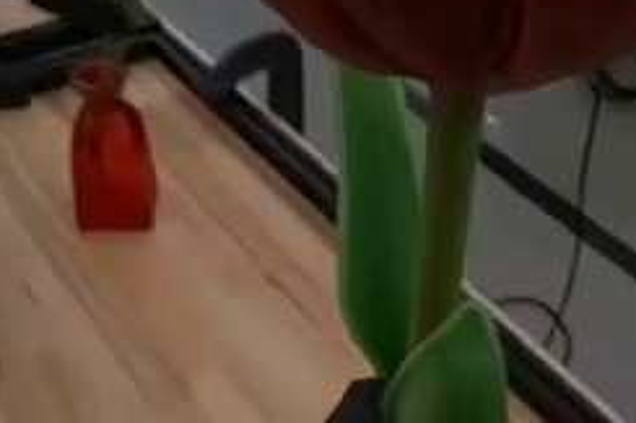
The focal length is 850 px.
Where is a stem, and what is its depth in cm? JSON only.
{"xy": [458, 107], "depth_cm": 7.9}
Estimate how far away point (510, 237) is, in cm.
185.7
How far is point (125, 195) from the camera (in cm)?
57.2
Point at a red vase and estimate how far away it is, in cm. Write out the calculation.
Pixel: (118, 188)
Edges: (114, 66), (114, 229)
Apparent size = 229 − 66 = 163 px
Physical size ≈ 11.2 cm
Distance = focal length × physical size ÷ apparent size = 850 × 11.2 ÷ 163 = 58.4 cm
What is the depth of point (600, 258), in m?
1.824
